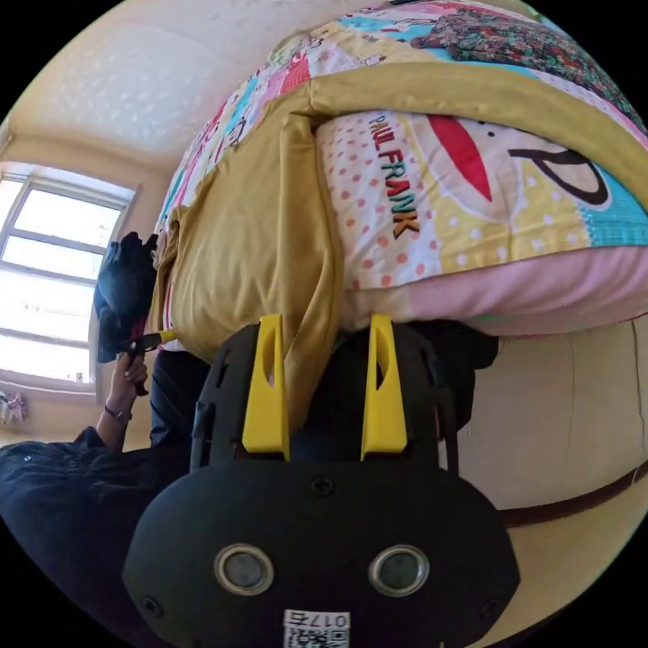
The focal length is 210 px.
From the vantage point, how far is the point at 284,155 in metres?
0.206

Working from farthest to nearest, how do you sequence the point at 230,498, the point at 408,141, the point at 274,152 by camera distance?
the point at 274,152 → the point at 408,141 → the point at 230,498

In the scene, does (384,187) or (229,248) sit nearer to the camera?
(384,187)

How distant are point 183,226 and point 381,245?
561 millimetres

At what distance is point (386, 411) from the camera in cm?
6.9

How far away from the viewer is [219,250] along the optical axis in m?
0.313

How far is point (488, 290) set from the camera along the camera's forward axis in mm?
129

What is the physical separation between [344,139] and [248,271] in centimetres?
21.1

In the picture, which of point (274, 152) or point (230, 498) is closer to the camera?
point (230, 498)

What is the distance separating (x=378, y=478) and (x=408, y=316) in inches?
5.81

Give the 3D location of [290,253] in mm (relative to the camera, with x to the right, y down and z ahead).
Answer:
(-30, -63, 182)

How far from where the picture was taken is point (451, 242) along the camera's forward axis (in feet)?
0.440

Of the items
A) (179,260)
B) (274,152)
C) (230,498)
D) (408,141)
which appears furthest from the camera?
(179,260)

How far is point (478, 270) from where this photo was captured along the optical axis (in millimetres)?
126

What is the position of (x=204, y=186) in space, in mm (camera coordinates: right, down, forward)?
(-331, -381, 459)

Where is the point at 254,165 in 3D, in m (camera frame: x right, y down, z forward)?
(-0.124, -0.288, 0.308)

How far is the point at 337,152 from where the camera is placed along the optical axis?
0.207 meters

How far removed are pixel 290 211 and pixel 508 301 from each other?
8.19 inches

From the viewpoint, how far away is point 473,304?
14.1cm

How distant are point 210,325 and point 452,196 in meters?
0.365

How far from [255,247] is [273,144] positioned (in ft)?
0.719

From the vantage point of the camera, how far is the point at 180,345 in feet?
1.618
